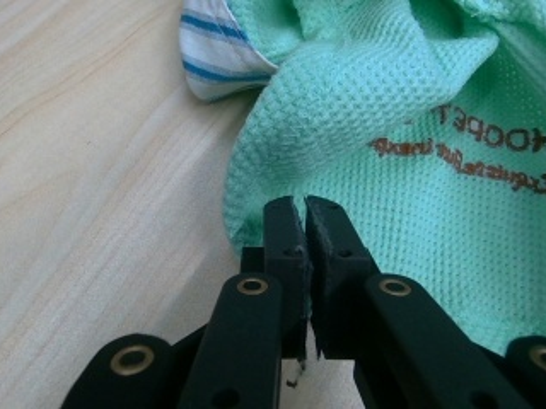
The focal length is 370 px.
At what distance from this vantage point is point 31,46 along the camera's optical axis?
13.6cm

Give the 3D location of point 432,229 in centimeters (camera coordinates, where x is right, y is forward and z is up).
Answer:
(4.4, 10.2, -0.7)

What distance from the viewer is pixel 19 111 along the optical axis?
126mm

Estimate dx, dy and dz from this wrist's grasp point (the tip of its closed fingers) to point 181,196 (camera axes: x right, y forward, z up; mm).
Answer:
(-38, 7, 10)

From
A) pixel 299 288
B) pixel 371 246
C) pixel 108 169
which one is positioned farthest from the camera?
pixel 108 169

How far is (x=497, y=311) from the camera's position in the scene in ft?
0.318

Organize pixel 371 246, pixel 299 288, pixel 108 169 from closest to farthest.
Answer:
pixel 299 288, pixel 371 246, pixel 108 169

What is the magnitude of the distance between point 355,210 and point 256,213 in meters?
0.028

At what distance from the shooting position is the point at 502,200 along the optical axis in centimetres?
10.6

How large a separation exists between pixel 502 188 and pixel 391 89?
0.148 feet

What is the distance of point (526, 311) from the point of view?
97mm

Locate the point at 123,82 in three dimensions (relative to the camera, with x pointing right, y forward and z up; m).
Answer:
(-0.054, 0.134, 0.044)

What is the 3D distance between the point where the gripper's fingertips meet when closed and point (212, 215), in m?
0.028

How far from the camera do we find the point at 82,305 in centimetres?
10.6

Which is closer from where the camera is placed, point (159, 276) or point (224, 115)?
point (159, 276)

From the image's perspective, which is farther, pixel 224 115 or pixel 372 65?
pixel 224 115

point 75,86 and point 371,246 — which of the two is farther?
point 75,86

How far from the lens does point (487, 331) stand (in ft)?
0.311

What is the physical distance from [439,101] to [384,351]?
6.4 cm

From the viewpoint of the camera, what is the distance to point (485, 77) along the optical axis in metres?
0.113

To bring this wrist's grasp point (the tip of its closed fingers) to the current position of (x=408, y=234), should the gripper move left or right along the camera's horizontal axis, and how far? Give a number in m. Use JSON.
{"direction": "right", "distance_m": 0.028}

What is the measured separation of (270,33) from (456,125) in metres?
0.070

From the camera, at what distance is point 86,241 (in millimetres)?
113

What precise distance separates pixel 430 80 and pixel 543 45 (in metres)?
0.035

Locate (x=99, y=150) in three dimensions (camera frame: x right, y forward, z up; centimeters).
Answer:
(-5.8, 12.3, 1.8)

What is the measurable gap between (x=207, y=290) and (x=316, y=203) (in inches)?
1.71

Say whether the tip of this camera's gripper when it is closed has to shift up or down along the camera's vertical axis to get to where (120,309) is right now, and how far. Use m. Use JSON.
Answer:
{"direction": "down", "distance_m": 0.023}
